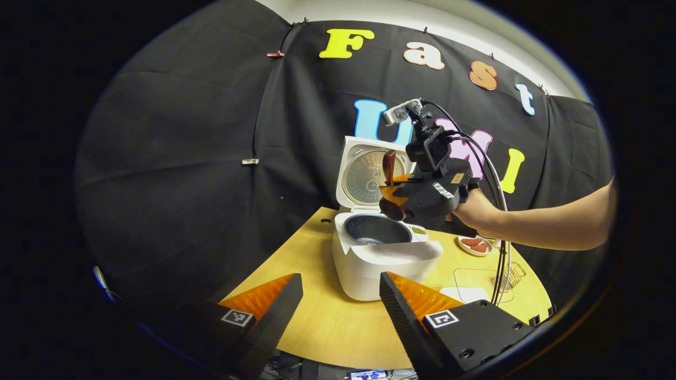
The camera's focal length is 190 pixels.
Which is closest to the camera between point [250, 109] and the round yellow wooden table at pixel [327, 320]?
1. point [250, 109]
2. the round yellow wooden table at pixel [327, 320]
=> 2.
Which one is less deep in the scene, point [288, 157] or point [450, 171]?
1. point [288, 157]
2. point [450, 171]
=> 2.
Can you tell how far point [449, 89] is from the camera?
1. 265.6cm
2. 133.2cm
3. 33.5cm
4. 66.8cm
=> 4.
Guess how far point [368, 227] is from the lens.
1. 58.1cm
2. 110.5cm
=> 1.
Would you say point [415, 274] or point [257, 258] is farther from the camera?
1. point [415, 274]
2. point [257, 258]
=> 2.
